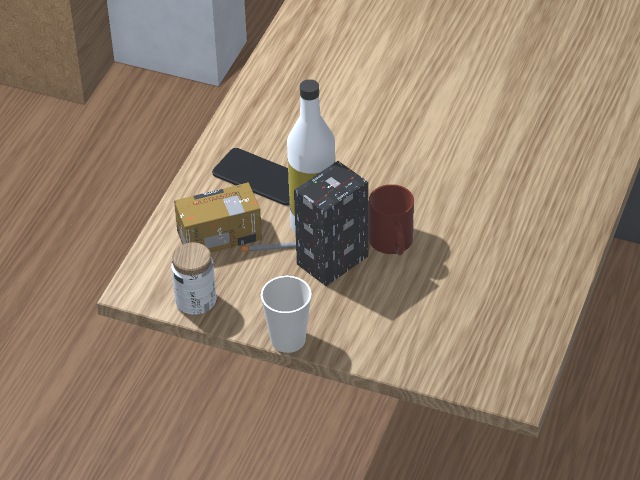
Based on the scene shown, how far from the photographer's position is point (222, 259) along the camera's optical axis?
9.981ft

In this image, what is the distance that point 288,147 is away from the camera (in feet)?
9.695

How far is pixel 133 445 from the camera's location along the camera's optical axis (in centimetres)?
375.4

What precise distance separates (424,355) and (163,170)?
5.080ft

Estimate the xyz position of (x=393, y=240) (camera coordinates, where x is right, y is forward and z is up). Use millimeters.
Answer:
(119, 3021, -1)

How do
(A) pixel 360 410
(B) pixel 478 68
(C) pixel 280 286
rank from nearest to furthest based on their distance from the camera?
(C) pixel 280 286 → (B) pixel 478 68 → (A) pixel 360 410

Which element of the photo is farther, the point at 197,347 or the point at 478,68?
the point at 197,347

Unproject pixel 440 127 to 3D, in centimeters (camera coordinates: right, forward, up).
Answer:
(20.9, 325.3, 19.6)

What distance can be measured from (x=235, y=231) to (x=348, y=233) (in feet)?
0.651

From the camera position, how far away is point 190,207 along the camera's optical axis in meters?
3.022

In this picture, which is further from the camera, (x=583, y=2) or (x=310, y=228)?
(x=583, y=2)

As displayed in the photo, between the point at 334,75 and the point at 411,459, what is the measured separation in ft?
2.725

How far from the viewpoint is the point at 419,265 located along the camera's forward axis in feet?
9.924

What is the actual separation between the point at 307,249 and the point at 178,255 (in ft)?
0.699

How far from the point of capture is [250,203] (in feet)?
9.928

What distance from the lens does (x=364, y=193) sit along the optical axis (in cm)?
292.9

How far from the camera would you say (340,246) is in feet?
9.716

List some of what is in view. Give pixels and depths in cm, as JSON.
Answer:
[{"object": "cup", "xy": [286, 312], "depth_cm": 281.8}, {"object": "phone", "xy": [255, 173], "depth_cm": 316.9}]
